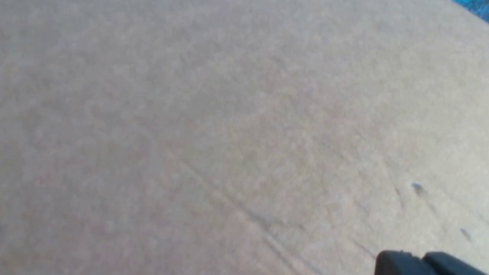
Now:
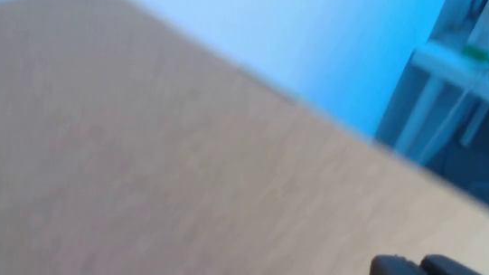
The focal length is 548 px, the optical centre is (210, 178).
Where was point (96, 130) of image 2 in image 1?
out of view
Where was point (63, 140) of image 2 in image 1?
out of view
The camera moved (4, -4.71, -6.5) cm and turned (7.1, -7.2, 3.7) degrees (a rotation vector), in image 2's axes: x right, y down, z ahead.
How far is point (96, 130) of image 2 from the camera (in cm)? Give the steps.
In image 1: out of view, so can't triangulate
Estimated depth ≈ 31.3 cm
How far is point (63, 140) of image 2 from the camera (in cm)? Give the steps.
In image 1: out of view, so can't triangulate
Estimated depth ≈ 30.3 cm
